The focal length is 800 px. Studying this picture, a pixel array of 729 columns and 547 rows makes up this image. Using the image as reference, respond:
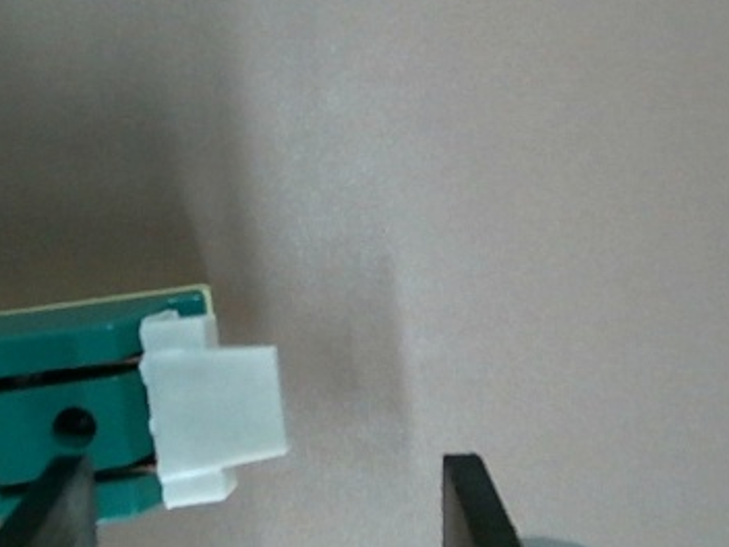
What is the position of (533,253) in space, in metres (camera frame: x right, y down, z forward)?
(0.047, -0.006, 0.229)

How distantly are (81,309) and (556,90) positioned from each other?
14.1cm

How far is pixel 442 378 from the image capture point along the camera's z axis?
0.23 meters

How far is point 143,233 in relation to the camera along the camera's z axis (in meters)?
0.21

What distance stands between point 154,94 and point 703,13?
15.9 cm

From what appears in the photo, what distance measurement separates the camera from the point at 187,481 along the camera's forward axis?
0.17 metres

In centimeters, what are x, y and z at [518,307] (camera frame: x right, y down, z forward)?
(4.3, 0.9, 23.0)

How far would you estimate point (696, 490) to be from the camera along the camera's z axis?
244mm

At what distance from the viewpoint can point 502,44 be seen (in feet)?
0.73

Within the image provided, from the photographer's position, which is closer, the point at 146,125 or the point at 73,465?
the point at 73,465

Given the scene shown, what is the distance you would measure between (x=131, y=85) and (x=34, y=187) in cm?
3.6

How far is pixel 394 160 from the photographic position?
0.22 m

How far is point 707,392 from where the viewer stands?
243 millimetres

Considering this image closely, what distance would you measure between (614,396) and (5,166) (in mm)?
179

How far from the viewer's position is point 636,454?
24.0cm

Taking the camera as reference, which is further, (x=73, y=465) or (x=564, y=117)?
(x=564, y=117)

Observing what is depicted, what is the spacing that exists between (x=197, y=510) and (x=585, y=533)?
11.0cm

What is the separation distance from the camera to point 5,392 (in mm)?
162

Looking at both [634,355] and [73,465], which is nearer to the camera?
[73,465]

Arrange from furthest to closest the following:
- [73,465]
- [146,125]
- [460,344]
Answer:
[460,344]
[146,125]
[73,465]

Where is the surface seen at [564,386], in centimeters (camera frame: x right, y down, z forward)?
(5.6, 3.2, 23.4)

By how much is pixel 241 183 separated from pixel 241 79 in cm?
2.8

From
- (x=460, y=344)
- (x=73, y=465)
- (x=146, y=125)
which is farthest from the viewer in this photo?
(x=460, y=344)
